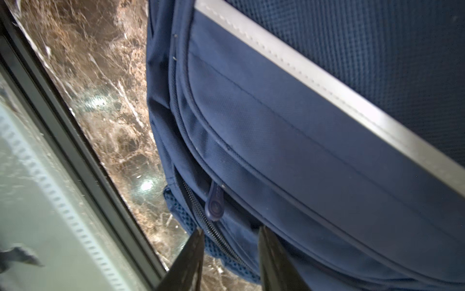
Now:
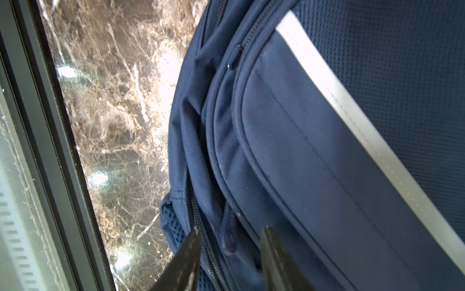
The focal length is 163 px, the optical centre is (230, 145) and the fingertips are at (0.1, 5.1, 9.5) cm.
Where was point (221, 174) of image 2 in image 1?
[199, 155]
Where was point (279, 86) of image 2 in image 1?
[218, 61]
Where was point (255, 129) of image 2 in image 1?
[208, 107]
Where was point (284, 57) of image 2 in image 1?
[211, 31]
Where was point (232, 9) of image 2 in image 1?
[163, 1]
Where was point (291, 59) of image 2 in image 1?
[220, 31]
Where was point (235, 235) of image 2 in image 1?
[221, 203]
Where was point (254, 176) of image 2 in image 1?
[223, 150]
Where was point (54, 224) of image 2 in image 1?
[107, 225]
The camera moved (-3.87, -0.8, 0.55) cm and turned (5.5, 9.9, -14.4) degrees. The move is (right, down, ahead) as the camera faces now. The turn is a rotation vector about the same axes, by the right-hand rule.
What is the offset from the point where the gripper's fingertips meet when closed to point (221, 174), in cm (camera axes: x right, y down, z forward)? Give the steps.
Match in image 1: (199, 155)
Lens distortion: small
Corrected for the turn = (199, 155) rotated by (-5.5, -9.9, 14.4) degrees = (165, 159)
Parallax in x = 165 − 221 = -56 px
Pixels from centre = 165 − 230 = -65 px
Depth = (focal length × move right − pixels from centre × move ahead) ÷ parallax = (163 × (-3.87) − (-65) × 0.55) ÷ (-56) = (-630.81 − (-35.75)) ÷ (-56) = -595.06 ÷ (-56) = 10.6 cm
Right of the camera = (x − centre x) × depth ÷ focal length = (221 − 230) × 10.6 ÷ 163 = -0.6 cm
Down from the camera = (y − centre y) × depth ÷ focal length = (174 − 145) × 10.6 ÷ 163 = 1.9 cm
Offset = (right, down, depth) − fingertips = (-0.6, 1.9, 10.6) − (0.1, 5.1, 9.5) = (-0.7, -3.2, 1.1) cm
Would the fingertips close on that exact spot? no
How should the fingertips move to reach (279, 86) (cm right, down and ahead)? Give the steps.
Match in image 1: (218, 61)
Lens distortion: small
Corrected for the turn = (218, 61) rotated by (-5.5, -9.9, 14.4) degrees = (210, 75)
Parallax in x = 210 − 279 = -69 px
Pixels from centre = 210 − 230 = -20 px
Depth = (focal length × move right − pixels from centre × move ahead) ÷ parallax = (163 × (-3.87) − (-20) × 0.55) ÷ (-69) = (-630.81 − (-11)) ÷ (-69) = -619.81 ÷ (-69) = 9.0 cm
Right of the camera ≈ 2.7 cm
Down from the camera ≈ -3.0 cm
Offset = (right, down, depth) − fingertips = (2.7, -3.0, 9.0) − (0.1, 5.1, 9.5) = (2.6, -8.1, -0.5) cm
Would the fingertips close on that exact spot? no
